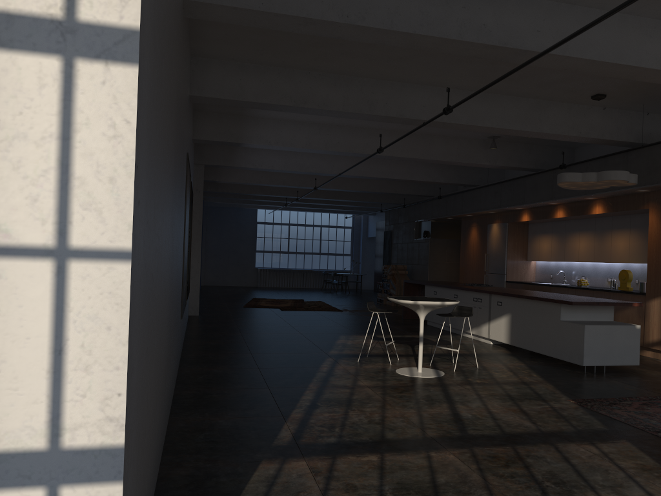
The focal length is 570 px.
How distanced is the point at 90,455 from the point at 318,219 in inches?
1007

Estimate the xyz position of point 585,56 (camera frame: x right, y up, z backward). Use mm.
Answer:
(2251, 1994, -5591)

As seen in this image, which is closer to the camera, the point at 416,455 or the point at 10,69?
the point at 10,69

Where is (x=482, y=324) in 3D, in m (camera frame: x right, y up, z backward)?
(2.32, -1.16, -10.38)

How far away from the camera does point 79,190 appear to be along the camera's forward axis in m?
1.78

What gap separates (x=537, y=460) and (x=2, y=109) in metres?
3.94

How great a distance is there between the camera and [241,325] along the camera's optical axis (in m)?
11.6

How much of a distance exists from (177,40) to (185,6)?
845mm

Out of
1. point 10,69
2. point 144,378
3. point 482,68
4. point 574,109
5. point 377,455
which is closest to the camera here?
point 10,69

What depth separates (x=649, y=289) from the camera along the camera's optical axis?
9329 millimetres

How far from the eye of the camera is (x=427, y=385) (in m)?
6.60

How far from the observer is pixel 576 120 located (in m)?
8.90

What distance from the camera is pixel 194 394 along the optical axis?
18.9 ft

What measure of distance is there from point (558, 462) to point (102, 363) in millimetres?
3462

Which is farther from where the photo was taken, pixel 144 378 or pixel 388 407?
pixel 388 407

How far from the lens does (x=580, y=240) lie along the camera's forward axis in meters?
11.9

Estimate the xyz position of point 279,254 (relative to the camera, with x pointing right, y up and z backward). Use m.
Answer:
(-3.54, 0.30, -26.75)

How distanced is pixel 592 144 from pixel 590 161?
5.91 ft

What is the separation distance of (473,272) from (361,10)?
11.1 metres

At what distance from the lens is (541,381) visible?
278 inches

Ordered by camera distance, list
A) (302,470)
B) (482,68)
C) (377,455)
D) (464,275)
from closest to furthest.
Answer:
(302,470)
(377,455)
(482,68)
(464,275)

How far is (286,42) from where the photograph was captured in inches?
267

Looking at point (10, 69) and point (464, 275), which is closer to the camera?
point (10, 69)
